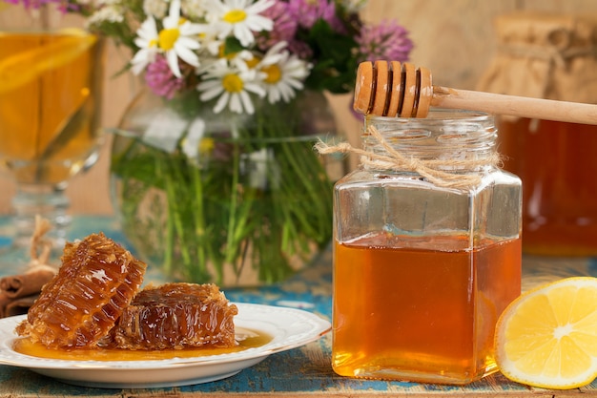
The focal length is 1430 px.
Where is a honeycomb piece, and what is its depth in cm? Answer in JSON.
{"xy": [84, 295], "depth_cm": 63.6}
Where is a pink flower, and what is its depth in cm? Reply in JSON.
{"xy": [384, 42], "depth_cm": 84.1}
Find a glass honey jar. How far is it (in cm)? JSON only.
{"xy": [423, 251], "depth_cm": 63.8}
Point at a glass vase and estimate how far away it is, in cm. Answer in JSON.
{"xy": [225, 188], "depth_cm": 82.5}
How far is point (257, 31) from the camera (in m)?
0.822
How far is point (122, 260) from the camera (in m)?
0.646
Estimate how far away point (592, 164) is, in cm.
97.0
